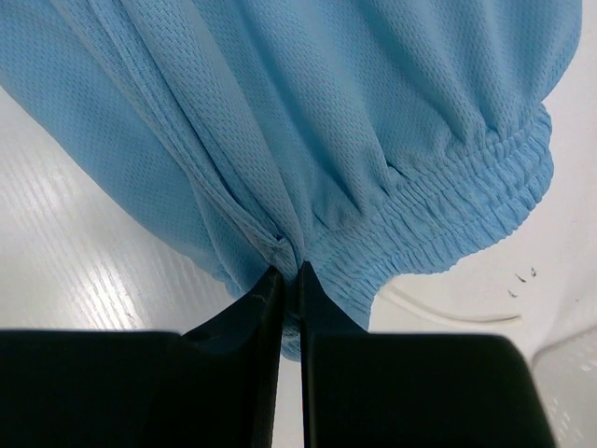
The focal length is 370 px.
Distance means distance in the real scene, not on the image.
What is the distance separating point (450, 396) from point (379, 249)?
15.0cm

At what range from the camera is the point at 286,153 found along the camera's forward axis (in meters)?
0.153

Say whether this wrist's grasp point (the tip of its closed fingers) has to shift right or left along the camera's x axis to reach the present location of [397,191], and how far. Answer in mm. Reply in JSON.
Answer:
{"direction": "right", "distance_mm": 49}

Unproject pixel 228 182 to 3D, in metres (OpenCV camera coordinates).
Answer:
(-0.031, -0.015, 0.142)

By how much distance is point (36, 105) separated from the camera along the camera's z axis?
0.130 metres

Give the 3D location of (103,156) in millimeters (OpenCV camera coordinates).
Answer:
(-79, -25, 141)

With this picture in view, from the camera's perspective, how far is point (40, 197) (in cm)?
15.3

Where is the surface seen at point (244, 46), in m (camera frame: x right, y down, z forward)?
(-0.024, -0.067, 0.139)

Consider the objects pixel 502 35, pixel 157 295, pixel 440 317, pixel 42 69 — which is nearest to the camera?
pixel 42 69

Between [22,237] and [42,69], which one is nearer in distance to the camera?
[42,69]

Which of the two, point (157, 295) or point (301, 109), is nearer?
point (301, 109)

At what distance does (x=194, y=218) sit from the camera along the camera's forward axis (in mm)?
156

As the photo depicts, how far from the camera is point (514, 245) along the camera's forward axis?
25.1 cm

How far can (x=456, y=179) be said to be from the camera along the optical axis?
17.4cm

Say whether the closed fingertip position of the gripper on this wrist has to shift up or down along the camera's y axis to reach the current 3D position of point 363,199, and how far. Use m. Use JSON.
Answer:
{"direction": "up", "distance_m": 0.029}

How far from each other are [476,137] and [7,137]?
0.195 m

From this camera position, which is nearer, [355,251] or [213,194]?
[213,194]

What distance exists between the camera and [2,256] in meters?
0.158

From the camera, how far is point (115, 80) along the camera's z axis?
130mm

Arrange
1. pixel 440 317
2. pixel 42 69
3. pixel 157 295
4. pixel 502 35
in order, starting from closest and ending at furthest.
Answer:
pixel 42 69 → pixel 502 35 → pixel 157 295 → pixel 440 317

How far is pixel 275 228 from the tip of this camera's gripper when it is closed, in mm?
18

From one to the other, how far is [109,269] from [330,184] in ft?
0.371

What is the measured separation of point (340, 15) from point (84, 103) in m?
0.104

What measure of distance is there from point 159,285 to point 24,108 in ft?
0.314

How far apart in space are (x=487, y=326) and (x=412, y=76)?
0.212m

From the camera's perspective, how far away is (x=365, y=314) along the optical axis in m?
0.187

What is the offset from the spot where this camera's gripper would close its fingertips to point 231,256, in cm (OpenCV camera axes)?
(-2.6, -0.4, 0.4)
